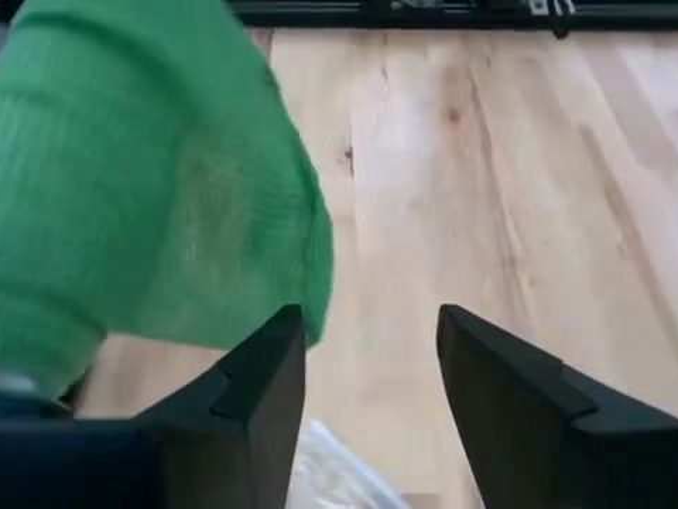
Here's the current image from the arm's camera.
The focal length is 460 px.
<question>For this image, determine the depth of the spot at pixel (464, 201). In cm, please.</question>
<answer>39.2 centimeters</answer>
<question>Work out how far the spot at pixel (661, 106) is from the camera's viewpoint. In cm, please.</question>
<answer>46.4 centimeters</answer>
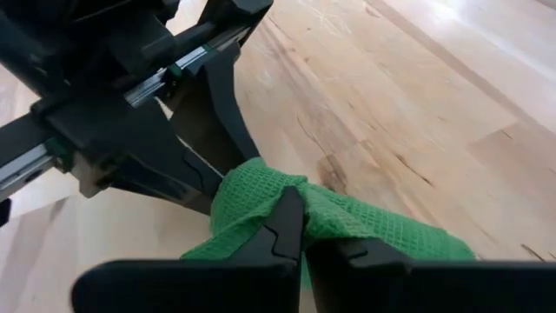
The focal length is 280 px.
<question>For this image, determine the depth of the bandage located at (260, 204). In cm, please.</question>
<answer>10.2 centimeters</answer>
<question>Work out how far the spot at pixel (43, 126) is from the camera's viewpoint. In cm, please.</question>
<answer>9.0 centimeters</answer>
